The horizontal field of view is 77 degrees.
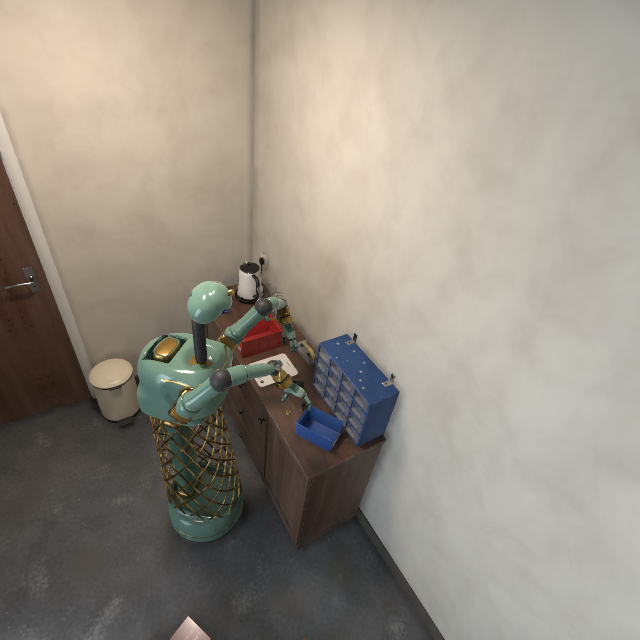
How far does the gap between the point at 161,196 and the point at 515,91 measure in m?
1.824

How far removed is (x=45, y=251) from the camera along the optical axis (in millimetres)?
2039

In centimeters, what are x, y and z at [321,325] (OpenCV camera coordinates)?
(0.8, 2.9, 213.4)

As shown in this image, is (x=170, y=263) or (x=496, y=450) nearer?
(x=496, y=450)

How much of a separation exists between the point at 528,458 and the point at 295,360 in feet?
4.070

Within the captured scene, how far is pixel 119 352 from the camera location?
265.9cm

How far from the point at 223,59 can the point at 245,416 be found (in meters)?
1.882

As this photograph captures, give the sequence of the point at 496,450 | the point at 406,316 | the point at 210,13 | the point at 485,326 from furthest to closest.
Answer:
the point at 210,13
the point at 406,316
the point at 496,450
the point at 485,326

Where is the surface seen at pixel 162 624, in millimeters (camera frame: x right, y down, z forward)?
(-736, 1423, 1862)

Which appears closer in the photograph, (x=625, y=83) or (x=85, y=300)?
(x=625, y=83)

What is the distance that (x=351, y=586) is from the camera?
2.072 m

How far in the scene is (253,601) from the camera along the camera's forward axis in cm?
197.2

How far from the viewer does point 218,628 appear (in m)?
1.875

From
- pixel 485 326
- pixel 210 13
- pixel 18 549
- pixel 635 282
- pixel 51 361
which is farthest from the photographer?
pixel 51 361

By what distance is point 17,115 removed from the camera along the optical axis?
5.510 ft

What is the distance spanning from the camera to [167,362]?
58.58 inches

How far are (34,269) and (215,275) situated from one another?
0.994 meters

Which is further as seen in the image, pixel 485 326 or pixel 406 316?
pixel 406 316

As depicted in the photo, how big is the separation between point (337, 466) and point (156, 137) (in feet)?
5.970

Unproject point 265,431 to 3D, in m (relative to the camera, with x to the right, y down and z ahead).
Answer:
(-0.281, 0.575, 2.056)

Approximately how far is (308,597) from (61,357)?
198.5 centimetres

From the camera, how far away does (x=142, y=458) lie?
247.3 centimetres

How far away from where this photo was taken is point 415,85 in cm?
120.8
